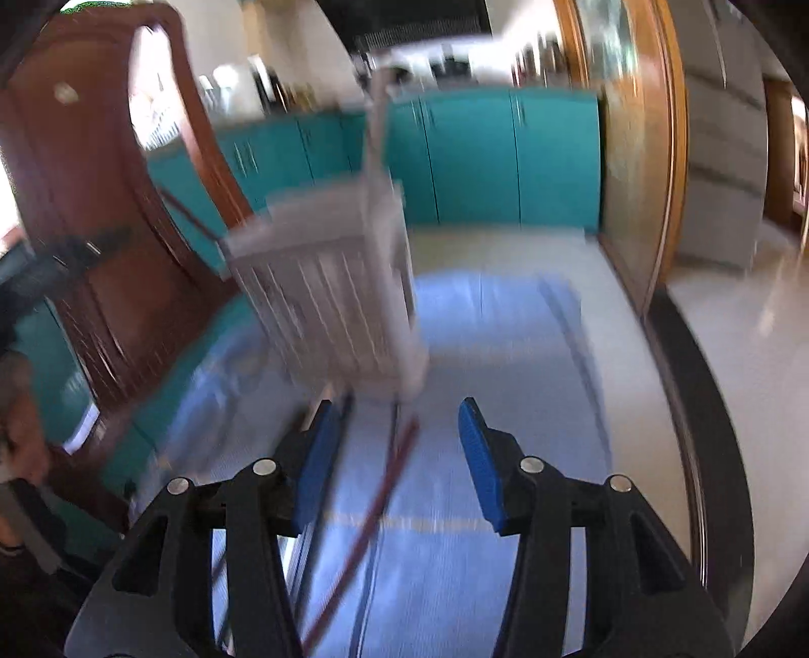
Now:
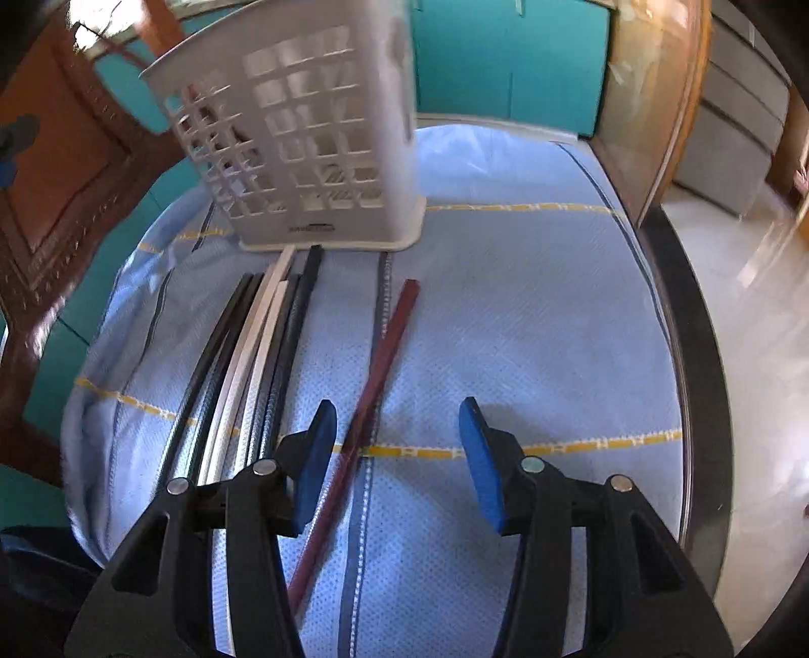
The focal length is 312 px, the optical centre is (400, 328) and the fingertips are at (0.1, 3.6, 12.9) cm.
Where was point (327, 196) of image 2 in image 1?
[354, 350]
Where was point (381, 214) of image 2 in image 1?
[393, 368]
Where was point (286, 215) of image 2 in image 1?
[325, 360]
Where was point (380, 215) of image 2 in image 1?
[393, 368]
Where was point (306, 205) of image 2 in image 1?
[339, 355]
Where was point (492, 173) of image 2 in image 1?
[479, 326]
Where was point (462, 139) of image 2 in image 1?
[459, 294]
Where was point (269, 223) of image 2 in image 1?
[313, 364]
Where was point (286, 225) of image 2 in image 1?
[325, 367]
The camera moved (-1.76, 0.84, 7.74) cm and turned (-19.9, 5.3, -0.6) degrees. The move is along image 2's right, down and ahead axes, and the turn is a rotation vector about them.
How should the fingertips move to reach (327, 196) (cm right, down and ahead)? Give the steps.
Same point in image 1: (354, 350)
Lens distortion: too large to triangulate
Estimated depth ≈ 15.7 cm
Right of the camera ≈ -4.0 cm
Down from the camera ≈ -7.2 cm
Offset = (right, down, depth) - fingertips = (-4.0, -7.2, 15.7) - (0.1, 3.6, 12.9) = (-4.1, -10.8, 2.8) cm
Between the fingers? no
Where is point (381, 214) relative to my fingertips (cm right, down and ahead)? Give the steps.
Same point in image 1: (393, 368)
Lens distortion: too large to triangulate
Estimated depth ≈ 16.4 cm
Right of the camera ≈ -1.0 cm
Down from the camera ≈ -6.3 cm
Offset = (right, down, depth) - fingertips = (-1.0, -6.3, 16.4) - (0.1, 3.6, 12.9) = (-1.1, -9.9, 3.5) cm
Between the fingers? no
